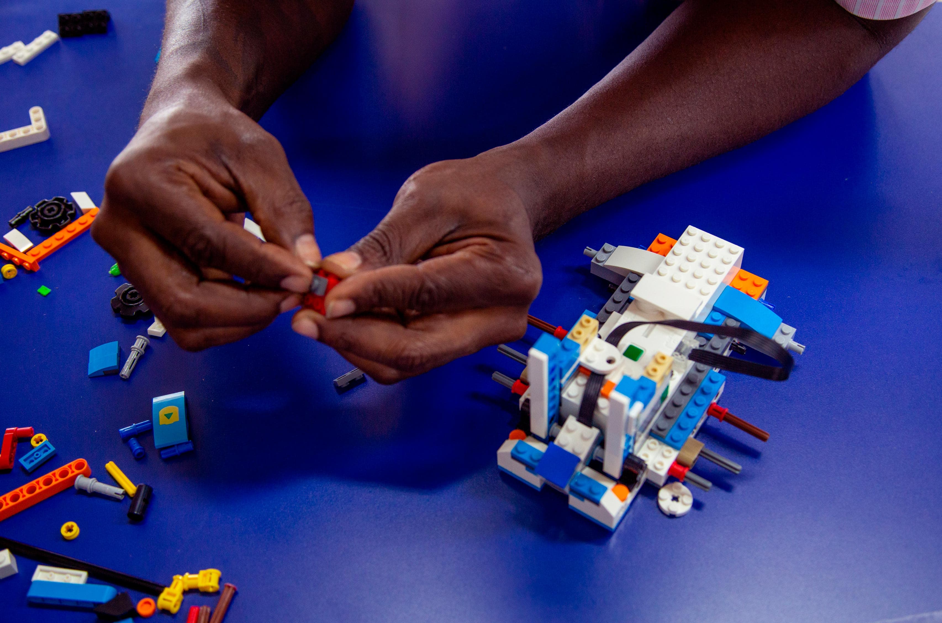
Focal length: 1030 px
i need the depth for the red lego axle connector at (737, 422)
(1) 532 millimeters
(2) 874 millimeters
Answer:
1
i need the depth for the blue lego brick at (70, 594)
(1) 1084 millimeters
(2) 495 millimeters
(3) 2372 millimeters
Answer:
2
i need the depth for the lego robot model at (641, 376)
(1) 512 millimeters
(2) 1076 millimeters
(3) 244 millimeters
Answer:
1
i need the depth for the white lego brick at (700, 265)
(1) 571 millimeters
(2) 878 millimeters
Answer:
1
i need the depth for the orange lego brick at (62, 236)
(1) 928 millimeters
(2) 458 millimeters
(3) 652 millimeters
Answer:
3
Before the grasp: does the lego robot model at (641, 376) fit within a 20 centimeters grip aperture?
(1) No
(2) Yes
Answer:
2
